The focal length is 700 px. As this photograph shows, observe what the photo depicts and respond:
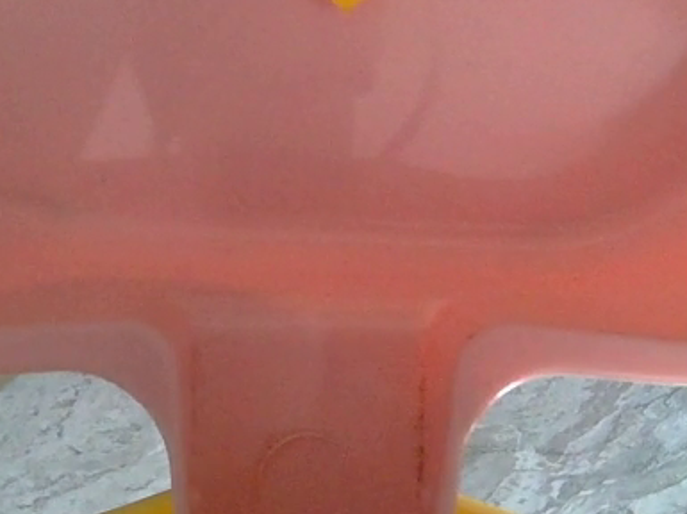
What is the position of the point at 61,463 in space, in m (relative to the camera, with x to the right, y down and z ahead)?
(-0.063, 0.046, 0.153)

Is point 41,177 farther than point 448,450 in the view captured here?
Yes

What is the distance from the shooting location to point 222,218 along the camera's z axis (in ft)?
0.295

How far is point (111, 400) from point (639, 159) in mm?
110

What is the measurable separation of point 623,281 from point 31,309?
60 millimetres

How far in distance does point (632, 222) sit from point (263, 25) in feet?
0.173

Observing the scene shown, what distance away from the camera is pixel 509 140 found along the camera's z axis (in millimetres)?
94

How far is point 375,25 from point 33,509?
0.138 m

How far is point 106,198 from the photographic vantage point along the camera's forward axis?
0.291 ft

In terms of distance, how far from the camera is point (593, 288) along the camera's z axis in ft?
0.246

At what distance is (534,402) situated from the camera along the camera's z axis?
0.533 ft

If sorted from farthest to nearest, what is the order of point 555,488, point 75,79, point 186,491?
point 555,488
point 75,79
point 186,491

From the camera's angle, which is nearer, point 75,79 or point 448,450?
point 448,450

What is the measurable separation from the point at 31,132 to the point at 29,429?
8.4cm

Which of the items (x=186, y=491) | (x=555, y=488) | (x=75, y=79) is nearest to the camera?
(x=186, y=491)

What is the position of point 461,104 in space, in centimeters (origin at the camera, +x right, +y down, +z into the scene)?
(1.5, -2.0, 9.3)

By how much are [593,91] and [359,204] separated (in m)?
0.034

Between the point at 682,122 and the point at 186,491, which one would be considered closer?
the point at 186,491

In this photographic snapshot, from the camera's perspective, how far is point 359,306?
0.196 ft

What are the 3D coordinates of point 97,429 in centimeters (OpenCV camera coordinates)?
(-5.4, 3.8, 14.9)

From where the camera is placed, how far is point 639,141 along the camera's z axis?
3.67 inches

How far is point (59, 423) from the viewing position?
0.146m

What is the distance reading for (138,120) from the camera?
0.089 meters
